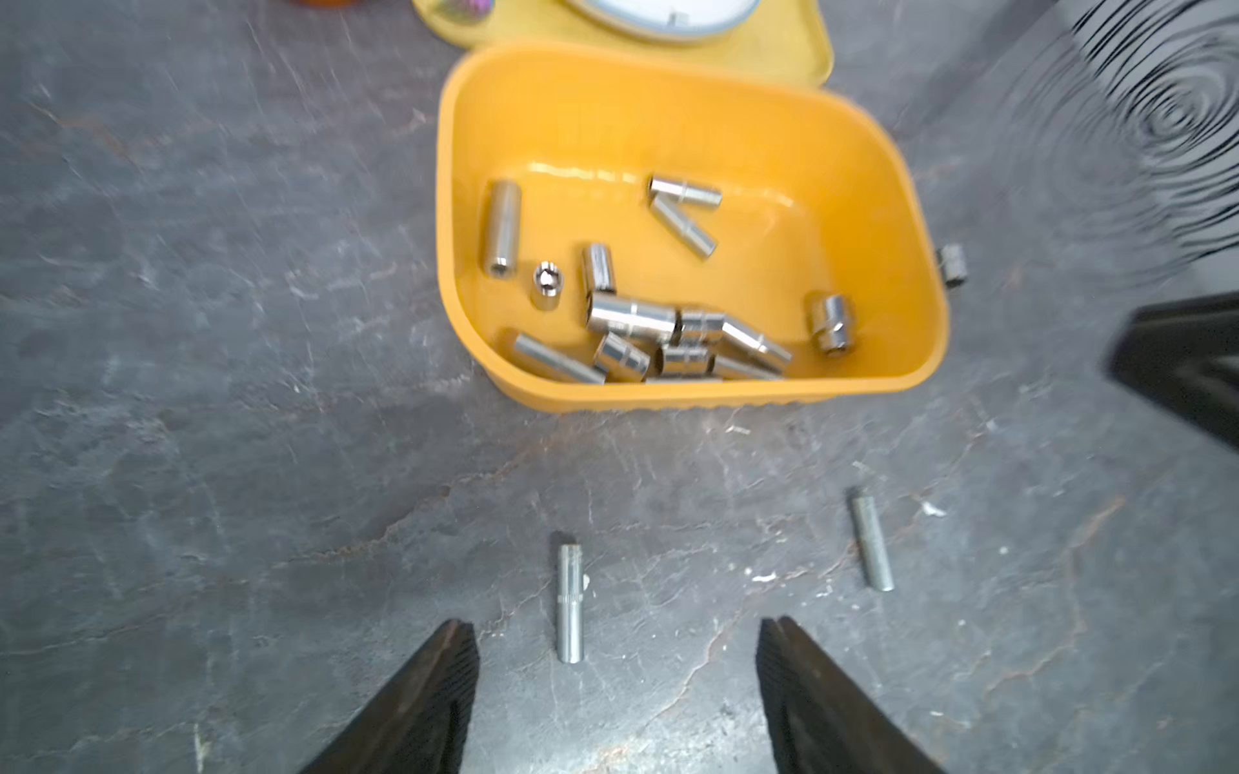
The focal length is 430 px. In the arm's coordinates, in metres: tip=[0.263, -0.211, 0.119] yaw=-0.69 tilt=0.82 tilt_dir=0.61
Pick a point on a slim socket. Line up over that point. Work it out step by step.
Slim socket: at (569, 603)
Where the gripper would land: (547, 586)
Error right in the image ≈ 0.009 m
Error up in the image ≈ -0.006 m
Image right, in the arm's axes = (cos(yaw), sin(yaw)) = (cos(-0.69), sin(-0.69)) = (0.771, -0.637)
Image up, in the arm's axes = (-sin(yaw), cos(yaw)) = (0.637, 0.771)
Move = error right · image right + error up · image up = 0.009 · (0.771, -0.637) + (-0.006) · (0.637, 0.771) = (0.003, -0.010) m
Target = tip + move = (0.263, -0.211) + (0.003, -0.010) = (0.266, -0.221) m
Length of the move = √(0.003² + (-0.010)²) = 0.010 m
Lined up already (within 0.02 m)? 0.010 < 0.02, so yes
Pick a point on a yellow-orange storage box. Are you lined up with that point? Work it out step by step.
Yellow-orange storage box: at (603, 100)
Where the gripper would land: (547, 586)
Error right in the image ≈ 0.013 m
Error up in the image ≈ 0.223 m
Image right, in the arm's axes = (cos(yaw), sin(yaw)) = (cos(-0.69), sin(-0.69)) = (0.771, -0.637)
Image up, in the arm's axes = (-sin(yaw), cos(yaw)) = (0.637, 0.771)
Move = error right · image right + error up · image up = 0.013 · (0.771, -0.637) + 0.223 · (0.637, 0.771) = (0.152, 0.164) m
Target = tip + move = (0.263, -0.211) + (0.152, 0.164) = (0.415, -0.047) m
Length of the move = √(0.152² + 0.164²) = 0.224 m
Lined up (within 0.02 m)? 0.224 ≥ 0.02, so no
